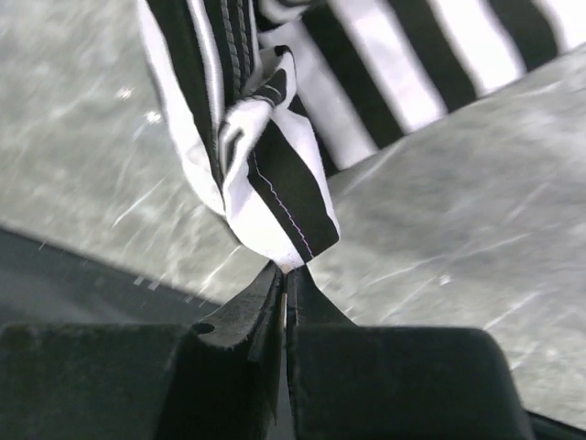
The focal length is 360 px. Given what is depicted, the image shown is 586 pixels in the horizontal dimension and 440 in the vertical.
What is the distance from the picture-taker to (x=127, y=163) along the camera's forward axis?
224mm

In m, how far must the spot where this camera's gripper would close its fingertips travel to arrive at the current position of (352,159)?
0.082

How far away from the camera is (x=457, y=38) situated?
0.171 meters

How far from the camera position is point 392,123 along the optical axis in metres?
0.192

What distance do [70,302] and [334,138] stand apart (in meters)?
0.229

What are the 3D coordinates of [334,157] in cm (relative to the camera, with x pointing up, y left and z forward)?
(3.4, -1.9, 20.3)

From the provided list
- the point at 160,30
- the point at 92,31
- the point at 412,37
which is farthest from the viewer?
the point at 92,31

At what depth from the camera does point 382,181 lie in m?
0.206

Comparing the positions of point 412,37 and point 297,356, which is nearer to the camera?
point 297,356

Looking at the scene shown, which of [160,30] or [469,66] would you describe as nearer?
[160,30]

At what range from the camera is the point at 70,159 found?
0.228 m

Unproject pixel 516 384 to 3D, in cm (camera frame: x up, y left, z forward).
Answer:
(-11.4, -14.8, 24.3)

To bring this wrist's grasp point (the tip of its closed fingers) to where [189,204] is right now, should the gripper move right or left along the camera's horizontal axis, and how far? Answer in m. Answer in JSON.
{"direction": "left", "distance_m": 0.065}

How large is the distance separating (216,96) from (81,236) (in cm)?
19.1

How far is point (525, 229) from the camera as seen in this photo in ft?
0.670

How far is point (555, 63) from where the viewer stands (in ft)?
0.569

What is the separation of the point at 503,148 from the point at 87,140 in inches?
9.57

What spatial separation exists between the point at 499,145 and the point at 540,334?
0.128 metres

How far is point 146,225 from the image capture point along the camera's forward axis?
0.781ft

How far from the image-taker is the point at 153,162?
0.221 meters

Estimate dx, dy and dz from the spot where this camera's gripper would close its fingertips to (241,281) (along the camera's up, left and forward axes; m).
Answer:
(-0.025, 0.035, 0.094)

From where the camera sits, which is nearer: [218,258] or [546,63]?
[546,63]

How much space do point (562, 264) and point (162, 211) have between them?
24.6 centimetres

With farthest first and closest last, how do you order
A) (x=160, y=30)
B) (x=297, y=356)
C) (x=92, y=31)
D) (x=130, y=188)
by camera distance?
(x=130, y=188) > (x=92, y=31) > (x=160, y=30) > (x=297, y=356)

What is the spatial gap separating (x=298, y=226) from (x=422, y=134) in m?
0.101

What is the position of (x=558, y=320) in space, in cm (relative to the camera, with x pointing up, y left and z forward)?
(-6.4, -16.1, 22.2)

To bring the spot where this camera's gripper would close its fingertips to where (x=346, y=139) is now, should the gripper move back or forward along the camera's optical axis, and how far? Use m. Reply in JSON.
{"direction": "forward", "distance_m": 0.049}
